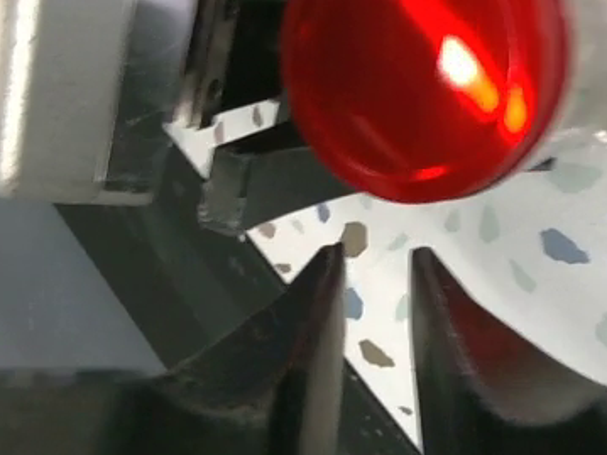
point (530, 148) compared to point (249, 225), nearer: point (530, 148)
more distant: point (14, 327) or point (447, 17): point (14, 327)
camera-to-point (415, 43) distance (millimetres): 130
